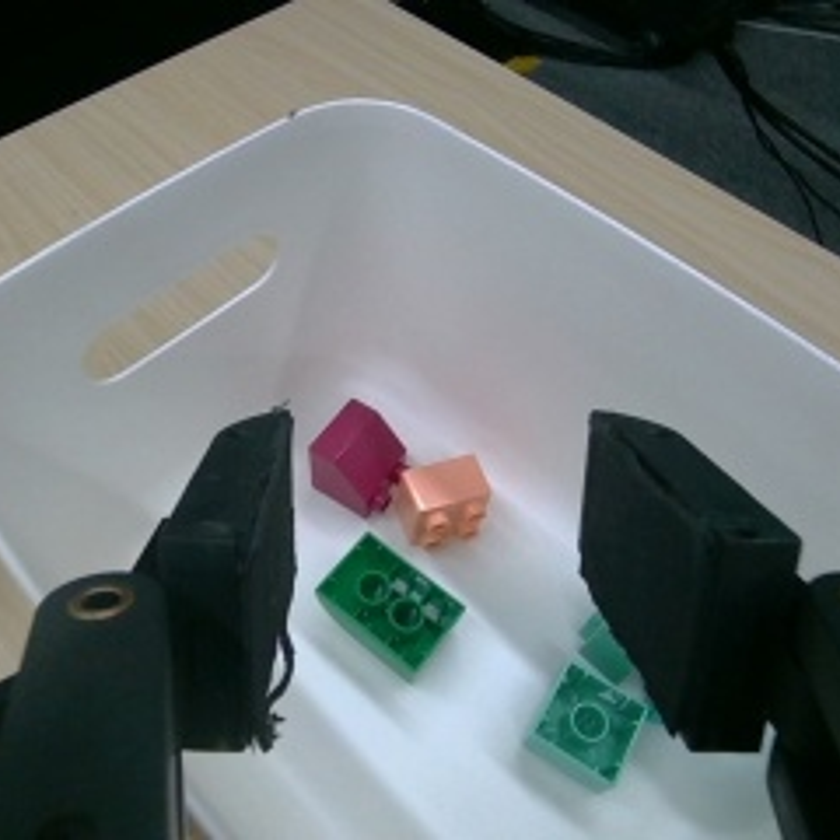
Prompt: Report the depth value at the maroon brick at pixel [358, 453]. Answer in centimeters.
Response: 31.0cm

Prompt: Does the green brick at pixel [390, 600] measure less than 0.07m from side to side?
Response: yes

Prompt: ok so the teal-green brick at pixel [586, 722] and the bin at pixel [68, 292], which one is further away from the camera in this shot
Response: the teal-green brick

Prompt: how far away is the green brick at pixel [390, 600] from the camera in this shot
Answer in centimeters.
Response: 28.5cm

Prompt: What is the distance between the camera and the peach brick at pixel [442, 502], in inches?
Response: 11.6in

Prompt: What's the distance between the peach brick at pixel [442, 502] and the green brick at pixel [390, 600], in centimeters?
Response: 4.2cm

